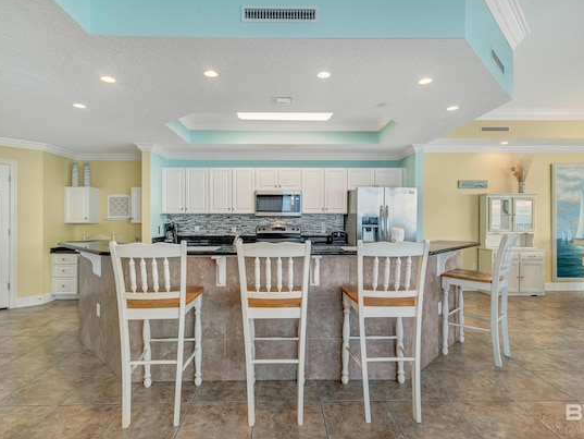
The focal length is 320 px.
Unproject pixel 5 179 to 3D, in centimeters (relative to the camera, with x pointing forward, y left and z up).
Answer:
(454, 412, 58)

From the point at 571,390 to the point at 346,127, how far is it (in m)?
3.83

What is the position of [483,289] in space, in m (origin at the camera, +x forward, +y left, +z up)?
(2.78, -1.68, -0.61)

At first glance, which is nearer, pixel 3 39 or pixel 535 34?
pixel 3 39

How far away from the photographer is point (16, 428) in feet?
6.35

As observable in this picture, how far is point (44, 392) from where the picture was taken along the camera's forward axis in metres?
2.33

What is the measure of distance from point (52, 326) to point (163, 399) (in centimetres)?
247

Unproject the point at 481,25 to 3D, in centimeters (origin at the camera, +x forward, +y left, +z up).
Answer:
(226, -135, 138)

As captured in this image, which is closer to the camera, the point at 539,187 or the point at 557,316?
the point at 557,316

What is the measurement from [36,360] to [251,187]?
3477 millimetres

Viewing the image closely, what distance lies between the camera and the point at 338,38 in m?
2.04

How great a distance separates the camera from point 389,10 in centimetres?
203

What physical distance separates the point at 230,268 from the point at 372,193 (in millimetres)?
3106

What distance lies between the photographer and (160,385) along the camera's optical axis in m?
2.44

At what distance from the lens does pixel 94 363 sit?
2788 mm

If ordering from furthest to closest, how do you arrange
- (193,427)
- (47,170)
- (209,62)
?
(47,170), (209,62), (193,427)

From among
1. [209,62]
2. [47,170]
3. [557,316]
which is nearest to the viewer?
[209,62]

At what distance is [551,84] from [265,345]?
14.7 ft

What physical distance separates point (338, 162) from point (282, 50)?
356 centimetres

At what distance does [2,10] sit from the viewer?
1.73 meters

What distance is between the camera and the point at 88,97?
294 cm

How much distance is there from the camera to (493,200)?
5177 millimetres

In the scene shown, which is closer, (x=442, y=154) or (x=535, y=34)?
(x=535, y=34)
